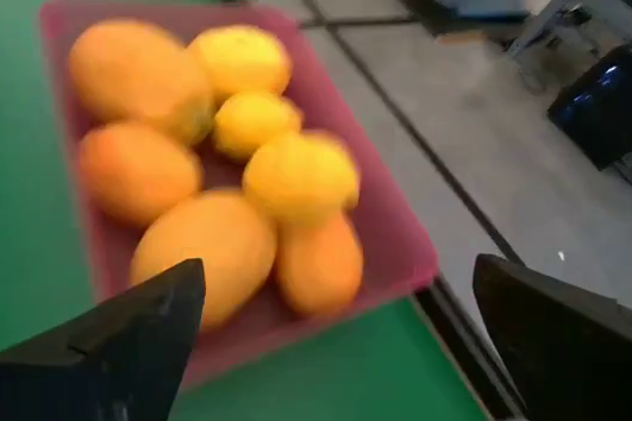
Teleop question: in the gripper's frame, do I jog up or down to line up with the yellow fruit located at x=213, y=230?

It's down in the gripper's frame.

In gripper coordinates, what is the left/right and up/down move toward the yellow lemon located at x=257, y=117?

It's 3.8 cm left and 2.3 cm up in the gripper's frame.

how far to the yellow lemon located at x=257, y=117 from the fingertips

19.4 cm from the fingertips.

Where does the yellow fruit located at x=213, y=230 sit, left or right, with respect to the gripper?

Easy: left.

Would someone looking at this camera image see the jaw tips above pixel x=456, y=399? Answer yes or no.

Yes.

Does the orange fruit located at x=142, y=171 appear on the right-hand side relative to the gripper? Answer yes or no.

no

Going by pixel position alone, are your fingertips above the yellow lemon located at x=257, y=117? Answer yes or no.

No.

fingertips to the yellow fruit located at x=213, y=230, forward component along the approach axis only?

About 8.4 cm.

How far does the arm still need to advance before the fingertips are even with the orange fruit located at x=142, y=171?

Around 11.4 cm forward.

